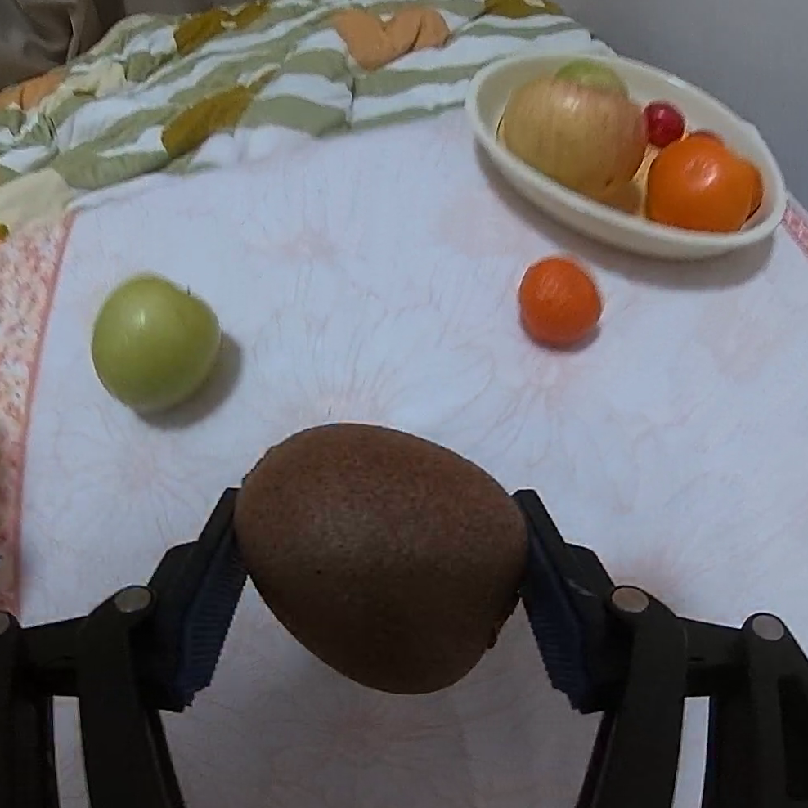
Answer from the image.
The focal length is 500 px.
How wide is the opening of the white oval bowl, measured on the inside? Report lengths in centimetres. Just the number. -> 18.9
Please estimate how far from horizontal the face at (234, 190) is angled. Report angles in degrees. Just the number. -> 0
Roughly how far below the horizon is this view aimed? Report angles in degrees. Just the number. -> 63
